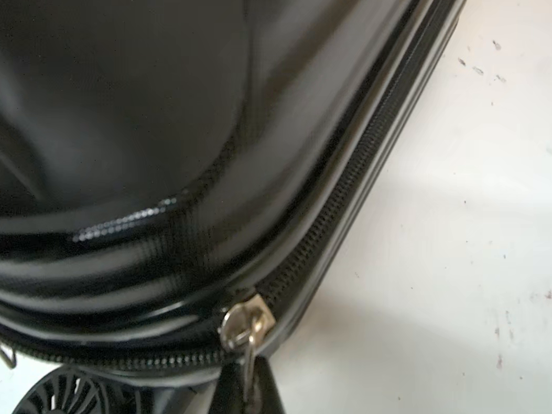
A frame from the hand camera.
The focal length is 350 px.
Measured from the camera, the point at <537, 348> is 18.8 cm away.
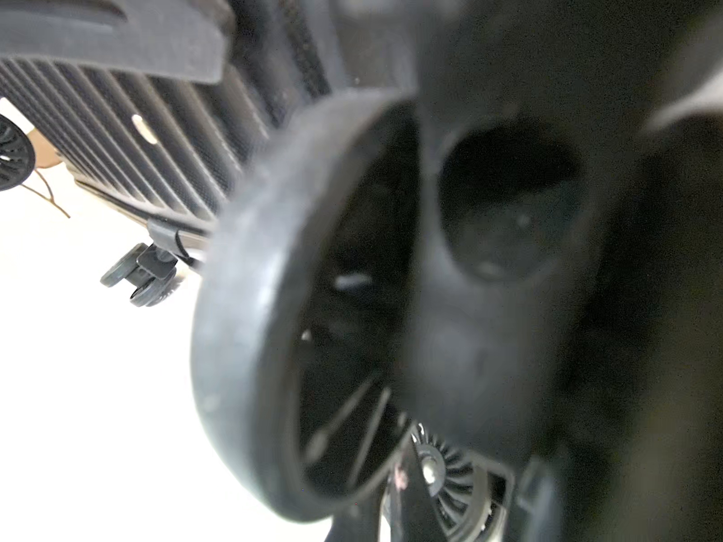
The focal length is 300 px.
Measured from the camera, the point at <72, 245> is 48.7 cm away.
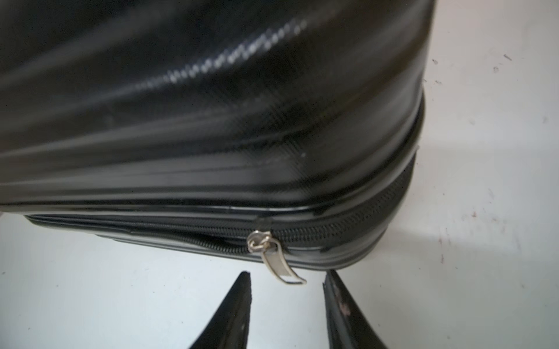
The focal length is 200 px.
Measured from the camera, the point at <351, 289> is 16.0 cm away.
